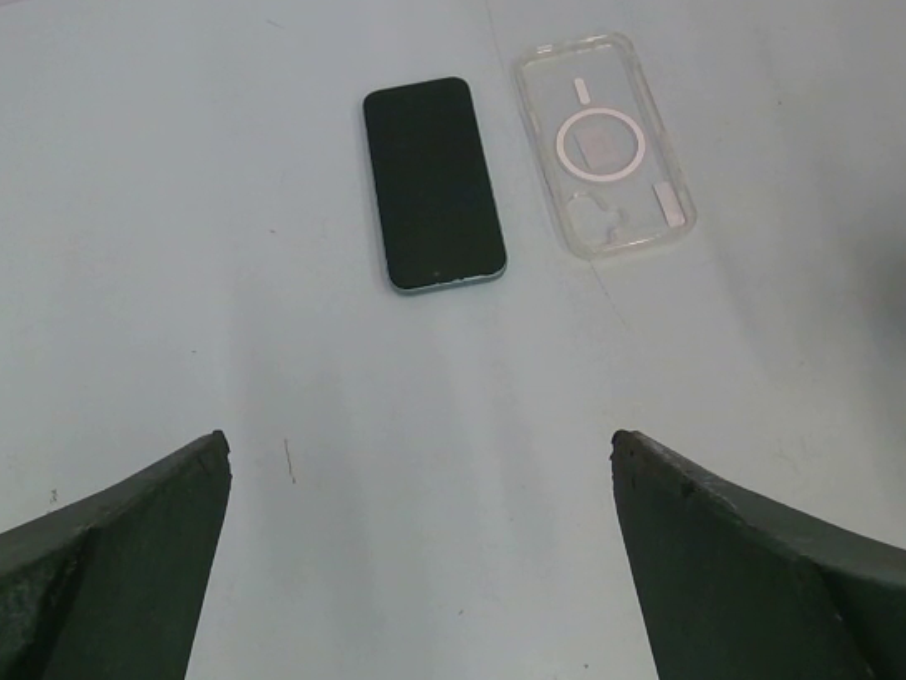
width of the case at x=602, y=147? Report lengths in mm. Return JSON. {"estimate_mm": 79}
If I'm looking through this camera, how far away is the phone at x=441, y=225? Report lengths in mm. Return JSON. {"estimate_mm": 389}
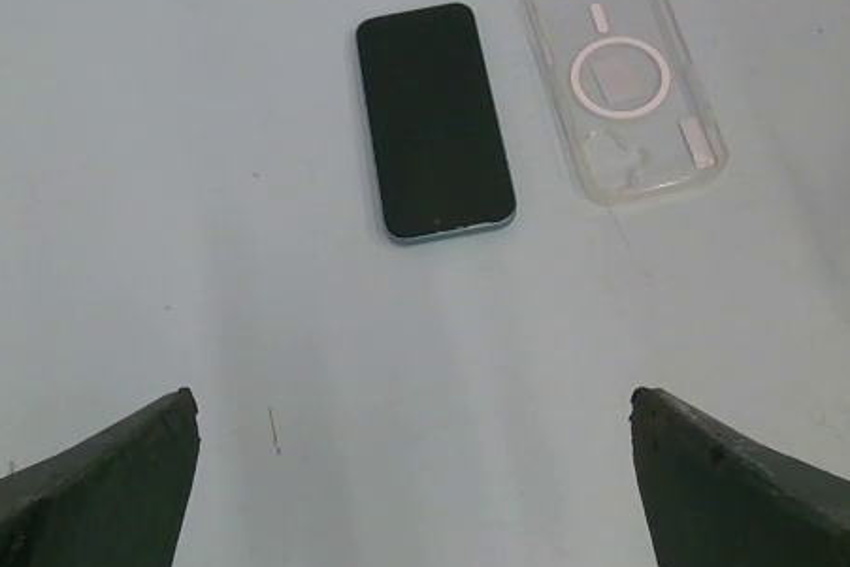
If I'm looking through this camera, how far away is the case at x=641, y=136? Report lengths in mm. Return JSON. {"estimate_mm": 399}
